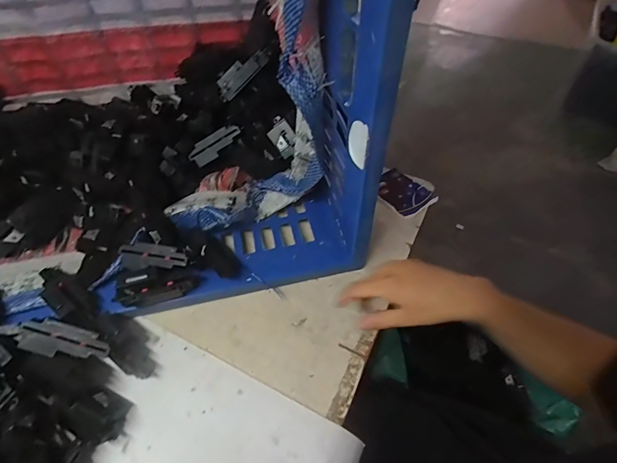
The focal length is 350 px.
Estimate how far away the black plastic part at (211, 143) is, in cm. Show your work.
Edges: (190, 160), (239, 128)
Actual size ≈ 9.6 cm
Size in pixels = √((239 − 190)² + (160 − 128)²) = 59 px
Depth = focal length × actual size ÷ size in pixels = 350 × 9.6 ÷ 59 = 56.9 cm
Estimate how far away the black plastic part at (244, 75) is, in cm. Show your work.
Edges: (267, 48), (220, 96)
Actual size ≈ 10.8 cm
Size in pixels = √((267 − 220)² + (96 − 48)²) = 67 px
Depth = focal length × actual size ÷ size in pixels = 350 × 10.8 ÷ 67 = 56.4 cm
